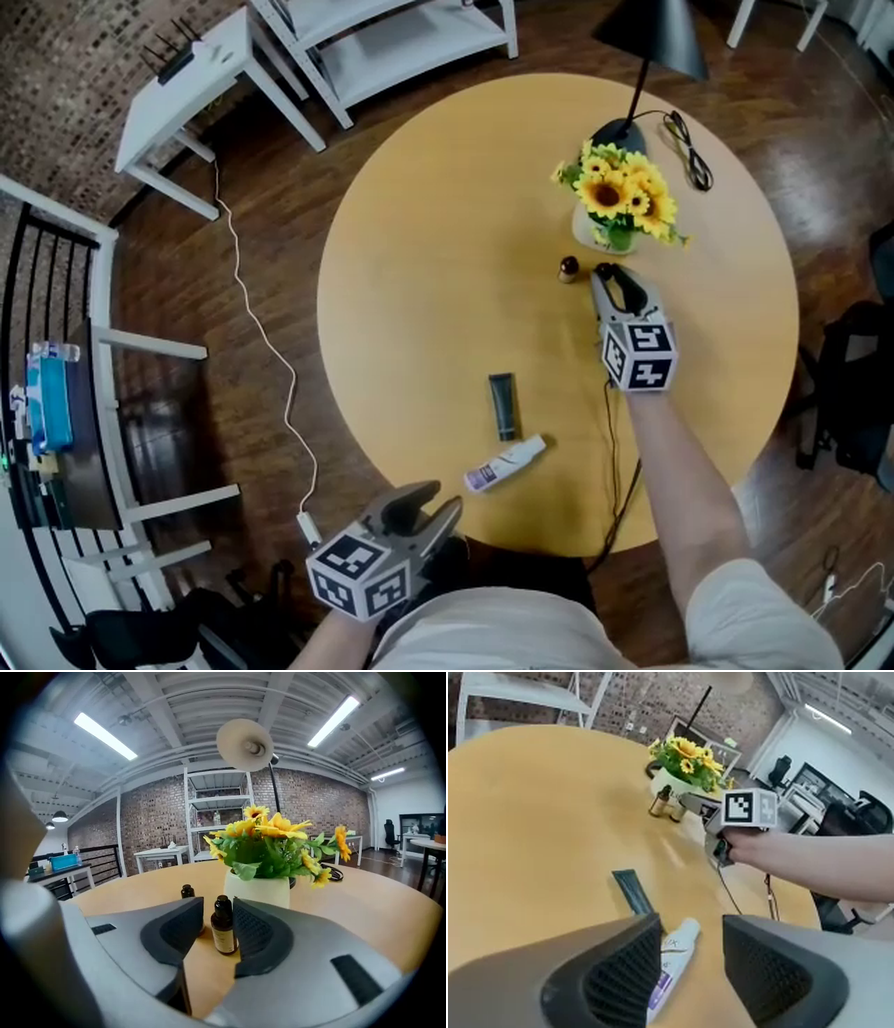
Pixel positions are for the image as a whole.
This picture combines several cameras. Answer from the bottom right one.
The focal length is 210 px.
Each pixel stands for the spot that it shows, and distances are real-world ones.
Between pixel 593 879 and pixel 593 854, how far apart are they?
1.88 inches

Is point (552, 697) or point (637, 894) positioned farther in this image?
point (552, 697)

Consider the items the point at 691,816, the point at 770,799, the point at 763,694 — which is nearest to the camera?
the point at 770,799

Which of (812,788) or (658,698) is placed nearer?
(658,698)

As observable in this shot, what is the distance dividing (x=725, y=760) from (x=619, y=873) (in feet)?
16.014

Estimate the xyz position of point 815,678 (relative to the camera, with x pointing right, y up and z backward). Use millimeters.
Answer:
(2848, 3258, -2631)

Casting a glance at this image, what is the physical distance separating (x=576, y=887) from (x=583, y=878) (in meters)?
0.021

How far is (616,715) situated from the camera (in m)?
2.162

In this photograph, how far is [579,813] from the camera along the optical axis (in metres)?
0.375

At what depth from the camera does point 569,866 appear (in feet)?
0.956

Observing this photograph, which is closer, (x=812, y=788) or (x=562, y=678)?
(x=562, y=678)

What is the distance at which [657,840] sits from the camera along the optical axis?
429mm

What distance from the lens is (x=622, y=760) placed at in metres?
0.618

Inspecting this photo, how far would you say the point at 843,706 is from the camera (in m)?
2.798

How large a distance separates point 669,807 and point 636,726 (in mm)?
2542

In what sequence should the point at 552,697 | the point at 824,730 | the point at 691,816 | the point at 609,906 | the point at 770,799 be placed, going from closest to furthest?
the point at 609,906 → the point at 770,799 → the point at 691,816 → the point at 552,697 → the point at 824,730

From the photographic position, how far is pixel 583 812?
38.1 cm

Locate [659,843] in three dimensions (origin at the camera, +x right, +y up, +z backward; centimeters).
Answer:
(-2.3, 1.2, -42.8)

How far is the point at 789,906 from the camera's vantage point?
477mm

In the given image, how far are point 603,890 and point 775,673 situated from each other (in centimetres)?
514.4

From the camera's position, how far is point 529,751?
1.356ft

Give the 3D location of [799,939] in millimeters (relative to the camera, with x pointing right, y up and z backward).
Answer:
(45, -33, -66)

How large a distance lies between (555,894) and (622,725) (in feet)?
8.767
